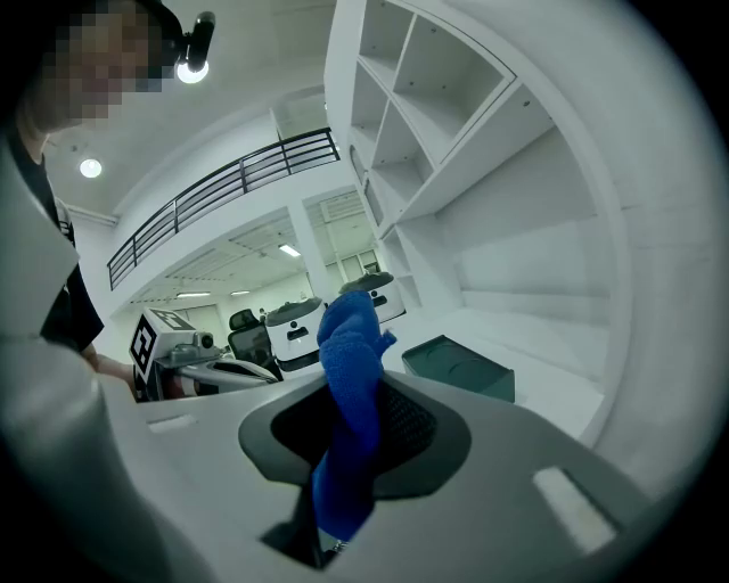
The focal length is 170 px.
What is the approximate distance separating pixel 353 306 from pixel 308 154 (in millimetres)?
3015

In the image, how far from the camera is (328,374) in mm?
82

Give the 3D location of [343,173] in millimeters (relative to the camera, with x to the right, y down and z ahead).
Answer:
(-248, -1528, 2064)

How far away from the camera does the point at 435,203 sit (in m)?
0.639

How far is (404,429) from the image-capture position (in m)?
0.069

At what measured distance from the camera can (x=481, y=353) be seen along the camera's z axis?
1.349ft

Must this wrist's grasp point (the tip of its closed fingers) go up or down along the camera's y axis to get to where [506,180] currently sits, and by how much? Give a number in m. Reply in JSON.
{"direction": "up", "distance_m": 0.387}

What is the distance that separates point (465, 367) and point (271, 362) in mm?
1585

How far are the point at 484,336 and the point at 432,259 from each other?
17.28 inches

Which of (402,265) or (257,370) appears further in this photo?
(402,265)

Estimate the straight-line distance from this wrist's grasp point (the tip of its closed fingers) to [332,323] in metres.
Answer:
0.032

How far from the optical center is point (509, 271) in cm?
51.5

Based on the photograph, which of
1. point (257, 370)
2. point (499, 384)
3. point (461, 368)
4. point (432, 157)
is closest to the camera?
point (257, 370)

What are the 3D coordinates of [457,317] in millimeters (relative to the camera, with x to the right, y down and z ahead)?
(432, 135, 717)

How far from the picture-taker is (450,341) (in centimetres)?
42.2

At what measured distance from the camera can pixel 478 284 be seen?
705 mm

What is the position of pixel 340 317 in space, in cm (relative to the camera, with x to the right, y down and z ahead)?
(-1.4, 2.0, 11.2)

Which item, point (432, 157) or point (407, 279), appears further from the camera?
point (407, 279)

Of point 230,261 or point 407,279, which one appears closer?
point 407,279

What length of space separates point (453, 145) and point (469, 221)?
42.3 cm

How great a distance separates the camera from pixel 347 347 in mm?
87

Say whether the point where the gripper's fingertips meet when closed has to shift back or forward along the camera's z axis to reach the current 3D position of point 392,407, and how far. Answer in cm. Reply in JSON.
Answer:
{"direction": "back", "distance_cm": 2.7}

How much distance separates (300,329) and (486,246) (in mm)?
1288

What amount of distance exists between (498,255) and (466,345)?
363 millimetres

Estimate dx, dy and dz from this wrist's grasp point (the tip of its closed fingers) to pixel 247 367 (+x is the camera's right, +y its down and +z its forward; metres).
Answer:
(-0.128, 0.042, 0.065)

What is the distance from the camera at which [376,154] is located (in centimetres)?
65.9

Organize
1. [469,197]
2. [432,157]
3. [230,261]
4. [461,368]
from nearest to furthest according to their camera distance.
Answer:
1. [461,368]
2. [432,157]
3. [469,197]
4. [230,261]
